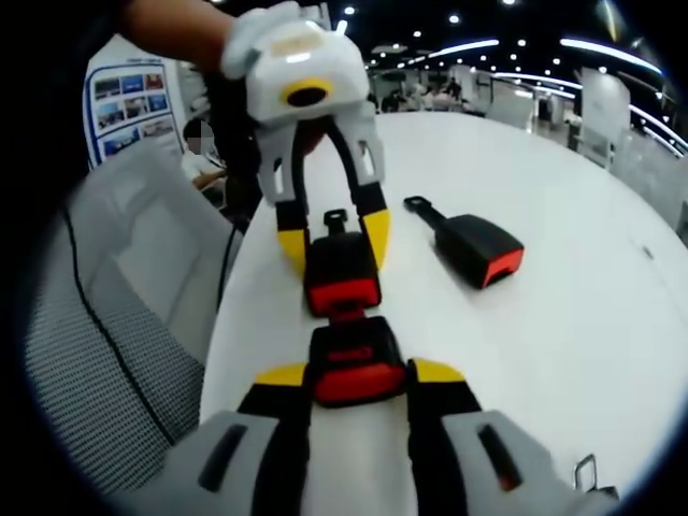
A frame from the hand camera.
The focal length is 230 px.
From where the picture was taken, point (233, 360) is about 14.0 cm away.
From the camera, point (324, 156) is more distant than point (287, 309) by 34.9 cm.
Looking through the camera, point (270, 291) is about 19.0 cm away.
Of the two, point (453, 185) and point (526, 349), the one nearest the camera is point (526, 349).
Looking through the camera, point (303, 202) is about 17.0 cm away.
